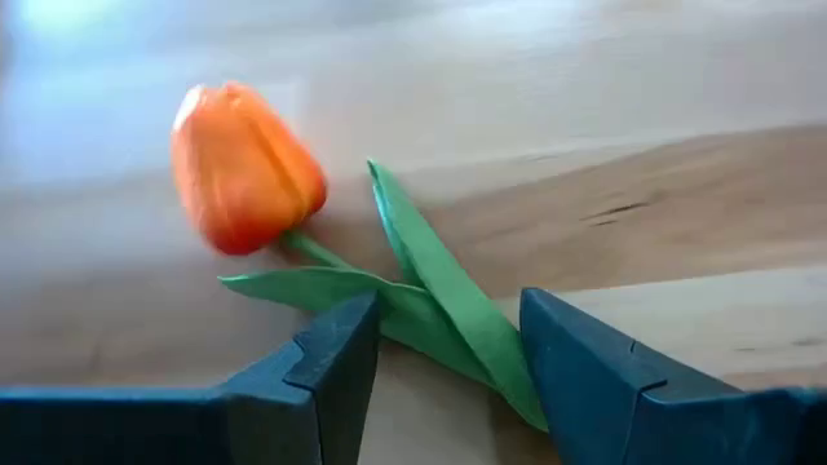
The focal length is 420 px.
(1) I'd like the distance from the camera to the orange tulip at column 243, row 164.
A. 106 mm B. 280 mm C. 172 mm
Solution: A.
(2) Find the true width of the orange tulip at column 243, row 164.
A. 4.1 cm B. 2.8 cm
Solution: A.
